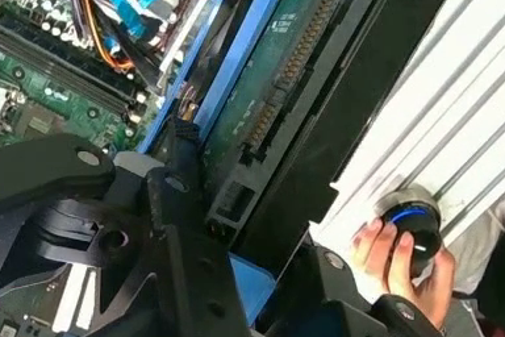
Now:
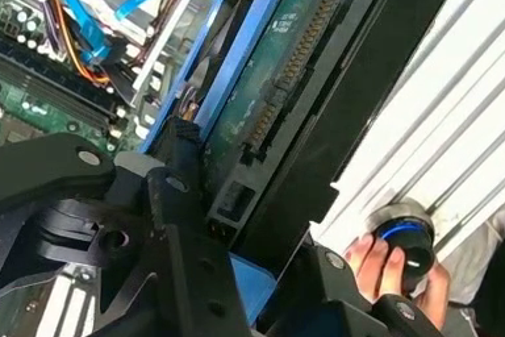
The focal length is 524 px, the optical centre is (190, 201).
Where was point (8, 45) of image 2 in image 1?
[33, 33]
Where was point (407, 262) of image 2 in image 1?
[414, 246]
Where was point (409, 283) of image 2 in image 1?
[416, 267]
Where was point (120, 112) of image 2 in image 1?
[140, 98]
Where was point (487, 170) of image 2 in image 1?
[492, 156]
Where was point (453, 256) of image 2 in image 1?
[457, 242]
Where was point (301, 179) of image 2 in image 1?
moved
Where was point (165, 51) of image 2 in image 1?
[185, 40]
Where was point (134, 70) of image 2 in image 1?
[157, 56]
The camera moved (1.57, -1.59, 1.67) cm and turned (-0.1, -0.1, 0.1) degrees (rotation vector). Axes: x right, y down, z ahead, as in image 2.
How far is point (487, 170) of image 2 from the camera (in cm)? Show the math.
In image 1: (492, 156)
Lens distortion: small
Without the rotation = (492, 156) rotated by (0.1, 0.1, -0.1) degrees = (493, 155)
Parallax in y = 155 - 170 = -15 px
Pixels from centre = 155 - 201 = -46 px
Depth = (focal length · move down - pixels from centre · move ahead) / parallax = (524 · (-1.59) - (-46) · 1.67) / (-15) = (-833.16 - (-76.82)) / (-15) = -756.34 / (-15) = 50.4 cm
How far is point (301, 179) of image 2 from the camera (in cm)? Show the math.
In image 1: it moved, so can't triangulate
Depth ≈ 11.7 cm
